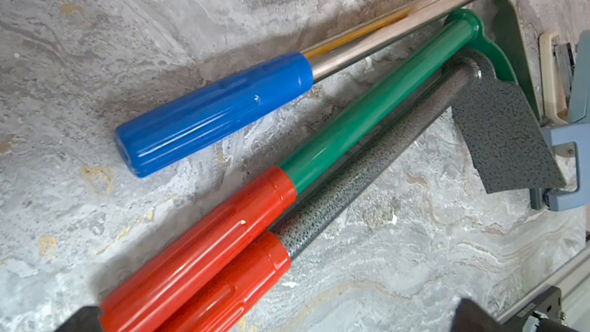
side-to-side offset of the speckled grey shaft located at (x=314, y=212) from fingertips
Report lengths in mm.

Lining my fingers up with the speckled grey shaft located at (x=314, y=212) takes a sideways move of 24 millimeters to the right.

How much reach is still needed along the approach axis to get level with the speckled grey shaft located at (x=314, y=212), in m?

The approach depth from the fingertips to the speckled grey shaft located at (x=314, y=212) is about 0.106 meters.

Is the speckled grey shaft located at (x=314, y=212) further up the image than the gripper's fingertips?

Yes.

